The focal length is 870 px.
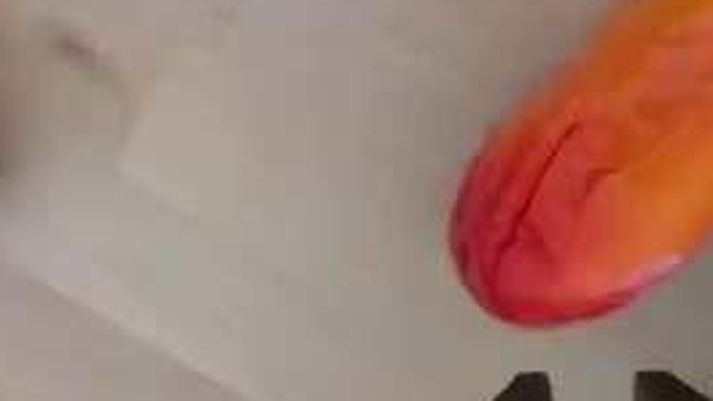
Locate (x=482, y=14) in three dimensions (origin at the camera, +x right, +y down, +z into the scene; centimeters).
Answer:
(3.3, -4.8, 22.7)

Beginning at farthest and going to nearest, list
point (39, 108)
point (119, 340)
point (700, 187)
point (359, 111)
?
point (119, 340) > point (39, 108) > point (359, 111) > point (700, 187)

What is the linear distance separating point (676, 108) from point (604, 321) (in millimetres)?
93

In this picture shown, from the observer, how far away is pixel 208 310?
0.277m

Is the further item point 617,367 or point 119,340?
point 119,340

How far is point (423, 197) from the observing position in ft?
0.816

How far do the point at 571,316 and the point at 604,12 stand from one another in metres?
0.079

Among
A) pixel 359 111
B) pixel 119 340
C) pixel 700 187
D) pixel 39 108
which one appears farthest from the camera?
pixel 119 340

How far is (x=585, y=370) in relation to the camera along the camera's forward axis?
10.08 inches

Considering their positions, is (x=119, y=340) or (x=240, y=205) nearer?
(x=240, y=205)

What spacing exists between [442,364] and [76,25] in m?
0.141

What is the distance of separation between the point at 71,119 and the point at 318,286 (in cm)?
8.4

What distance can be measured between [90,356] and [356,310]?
0.091 m

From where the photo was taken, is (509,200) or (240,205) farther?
(240,205)

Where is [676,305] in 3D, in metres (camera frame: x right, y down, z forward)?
(0.094, 0.031, 0.243)

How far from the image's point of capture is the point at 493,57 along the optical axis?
230 mm

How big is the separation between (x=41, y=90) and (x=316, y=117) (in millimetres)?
78

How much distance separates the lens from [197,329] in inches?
11.05

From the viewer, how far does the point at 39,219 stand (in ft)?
0.915

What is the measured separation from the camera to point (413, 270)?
0.844ft

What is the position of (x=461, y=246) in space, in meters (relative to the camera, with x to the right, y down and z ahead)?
(0.026, 0.011, 0.209)

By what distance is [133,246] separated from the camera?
0.275 m

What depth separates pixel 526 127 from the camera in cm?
19.4
